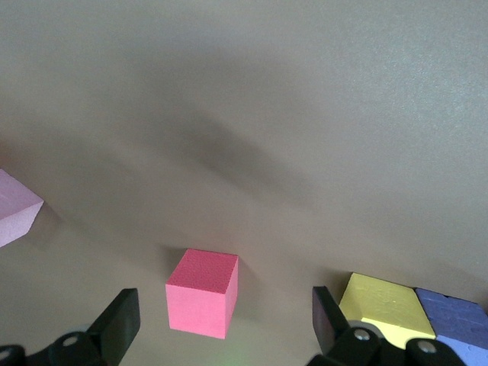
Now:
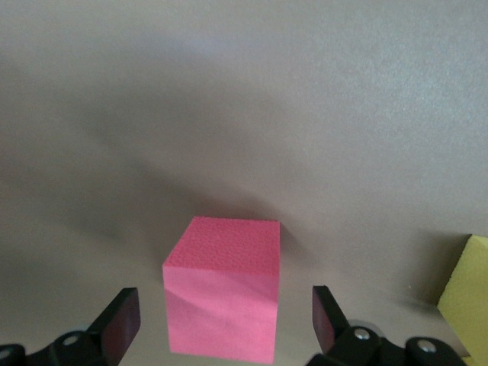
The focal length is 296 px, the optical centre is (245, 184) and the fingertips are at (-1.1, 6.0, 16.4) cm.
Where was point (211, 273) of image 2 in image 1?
[192, 289]
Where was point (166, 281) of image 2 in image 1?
[167, 292]
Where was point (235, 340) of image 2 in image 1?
[204, 325]
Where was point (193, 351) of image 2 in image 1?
[181, 328]
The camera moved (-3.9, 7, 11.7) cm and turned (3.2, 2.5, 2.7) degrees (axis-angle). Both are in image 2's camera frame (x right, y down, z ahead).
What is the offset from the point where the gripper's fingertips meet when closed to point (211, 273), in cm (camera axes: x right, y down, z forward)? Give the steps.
In image 1: (192, 289)
Lens distortion: small
Without the rotation = (192, 289) rotated by (-3.2, -2.5, -2.7) degrees = (183, 312)
Disparity in y = 312 - 273 = 39 px
Pixels from centre = 312 - 184 = 128 px
Depth = (focal length * move down - pixels from centre * move ahead) / disparity = (296 * 7 - 128 * 11.7) / 39 = (2072 - 1497.6) / 39 = 574.4 / 39 = 14.7 cm
Right of the camera = (x - centre x) * depth / focal length = (211 - 245) * 14.7 / 296 = -1.7 cm
Down from the camera = (y - centre y) * depth / focal length = (273 - 184) * 14.7 / 296 = 4.4 cm
From the fingertips = (right, down, depth) - fingertips = (-1.7, 4.4, 14.7) - (-1.1, 6.0, 16.4) = (-0.6, -1.6, -1.7) cm
Would the fingertips close on that exact spot? maybe
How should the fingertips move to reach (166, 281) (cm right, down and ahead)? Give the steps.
In image 1: (167, 292)
Lens distortion: small
Without the rotation = (167, 292) rotated by (-3.2, -2.5, -2.7) degrees = (157, 317)
Disparity in y = 317 - 281 = 36 px
Pixels from centre = 317 - 184 = 133 px
Depth = (focal length * move down - pixels from centre * move ahead) / disparity = (296 * 7 - 133 * 11.7) / 36 = (2072 - 1556.1) / 36 = 515.9 / 36 = 14.3 cm
Right of the camera = (x - centre x) * depth / focal length = (166 - 245) * 14.3 / 296 = -3.8 cm
Down from the camera = (y - centre y) * depth / focal length = (281 - 184) * 14.3 / 296 = 4.7 cm
From the fingertips = (right, down, depth) - fingertips = (-3.8, 4.7, 14.3) - (-1.1, 6.0, 16.4) = (-2.7, -1.3, -2.1) cm
Would the fingertips close on that exact spot? maybe
